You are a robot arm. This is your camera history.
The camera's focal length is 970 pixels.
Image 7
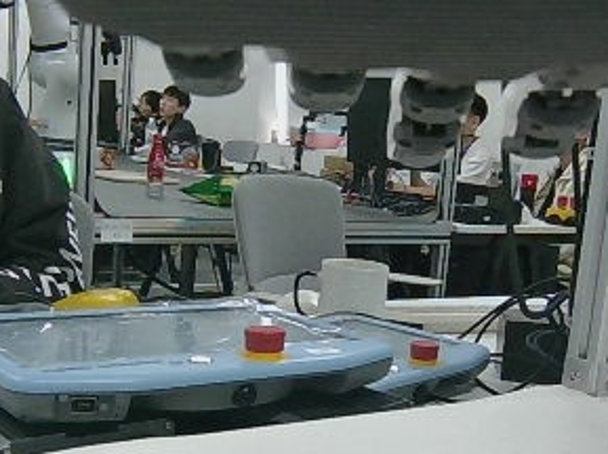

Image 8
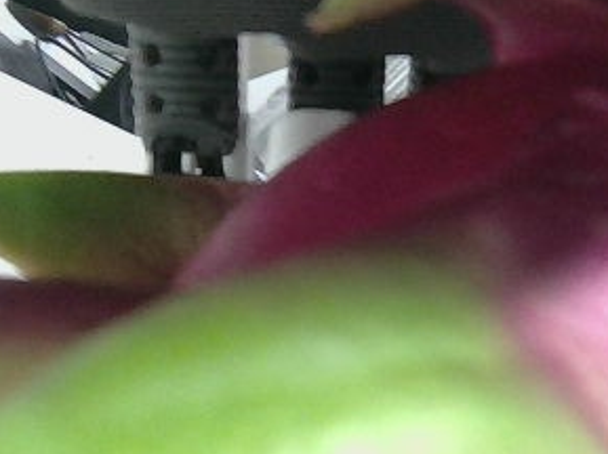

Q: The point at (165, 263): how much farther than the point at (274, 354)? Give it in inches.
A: 1.7
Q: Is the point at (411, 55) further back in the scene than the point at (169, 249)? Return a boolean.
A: false
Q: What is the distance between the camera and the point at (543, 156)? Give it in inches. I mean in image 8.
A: 3.3
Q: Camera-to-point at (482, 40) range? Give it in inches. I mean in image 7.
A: 3.8
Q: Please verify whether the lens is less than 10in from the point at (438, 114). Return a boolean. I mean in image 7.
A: true
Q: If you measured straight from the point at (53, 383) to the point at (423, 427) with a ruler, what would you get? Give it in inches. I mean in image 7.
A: 8.9
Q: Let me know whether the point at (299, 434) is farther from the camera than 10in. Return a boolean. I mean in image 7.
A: true
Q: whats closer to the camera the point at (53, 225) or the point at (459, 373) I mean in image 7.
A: point at (459, 373)
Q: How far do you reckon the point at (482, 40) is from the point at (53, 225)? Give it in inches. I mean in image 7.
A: 50.1
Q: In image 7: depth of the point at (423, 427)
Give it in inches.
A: 23.5
